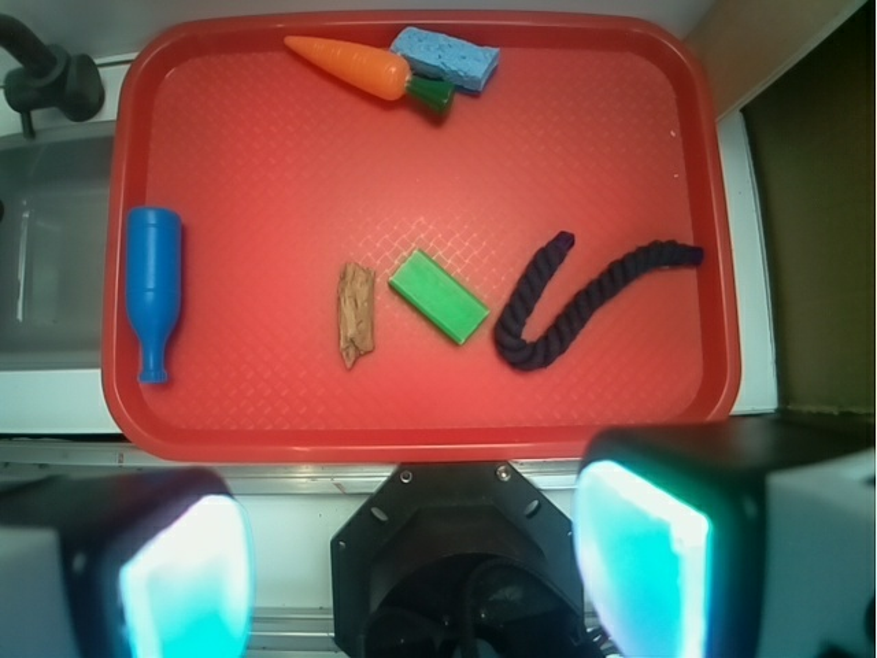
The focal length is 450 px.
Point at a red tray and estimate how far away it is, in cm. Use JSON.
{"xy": [274, 193], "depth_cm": 29.7}
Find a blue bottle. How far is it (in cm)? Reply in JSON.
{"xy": [154, 285], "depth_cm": 26.8}
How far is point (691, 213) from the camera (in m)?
0.303
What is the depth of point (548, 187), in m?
0.302
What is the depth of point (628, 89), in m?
0.309
